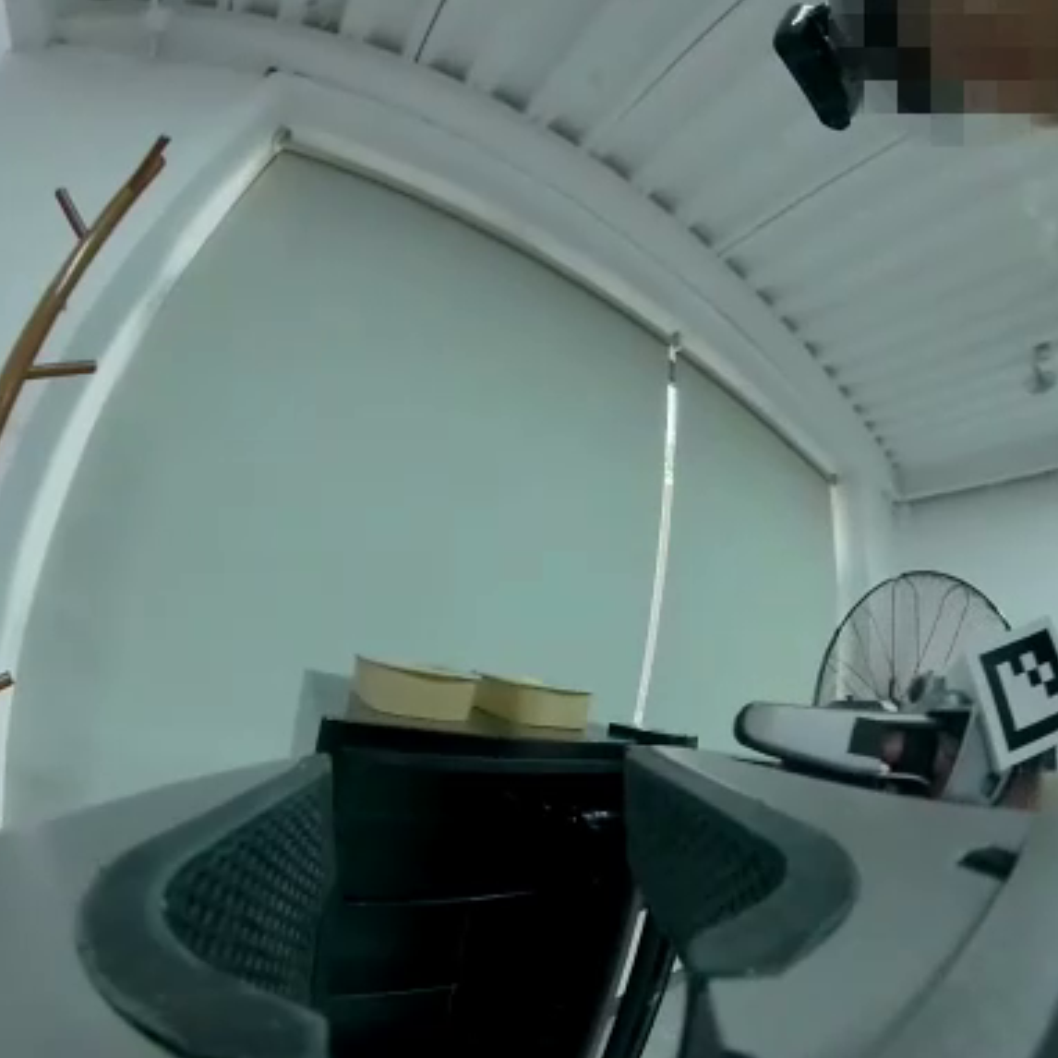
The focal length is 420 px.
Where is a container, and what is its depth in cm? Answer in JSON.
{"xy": [419, 688], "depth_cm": 37.3}
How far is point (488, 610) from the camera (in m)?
1.111
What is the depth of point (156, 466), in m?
0.771
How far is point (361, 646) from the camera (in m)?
0.949
